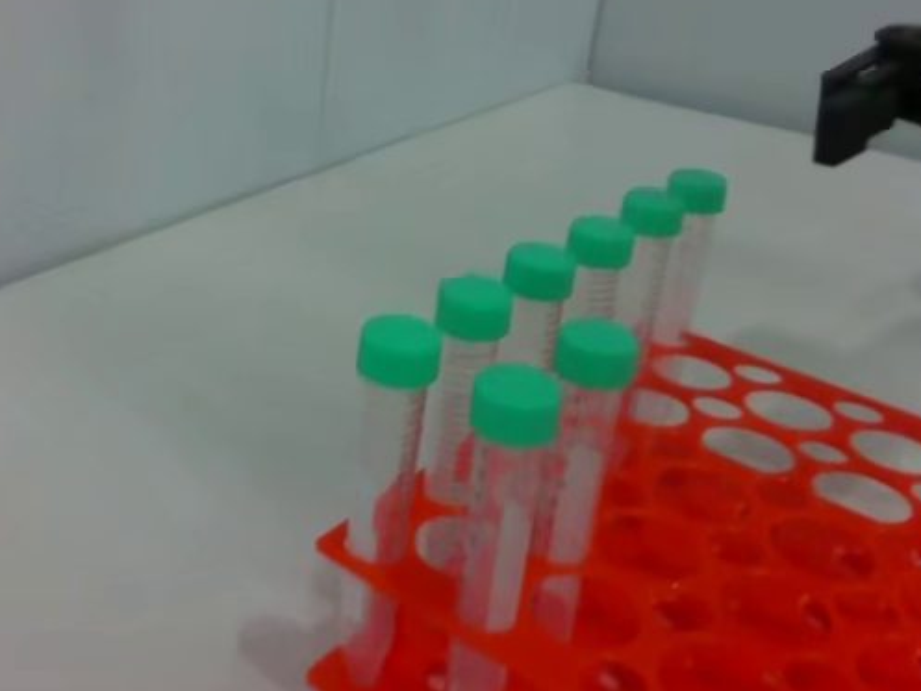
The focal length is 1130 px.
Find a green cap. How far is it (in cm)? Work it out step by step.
Pixel: (517, 397)
Opposite edges: (471, 406), (558, 406)
Size in the image = 558 - 471 = 87 px
Physical size ≈ 2.0 cm
Depth = focal length × physical size / size in the image = 1130 × 2.0 / 87 = 26.0 cm
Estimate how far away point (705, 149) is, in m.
0.858
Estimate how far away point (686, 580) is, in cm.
31.8
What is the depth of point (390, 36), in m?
0.749
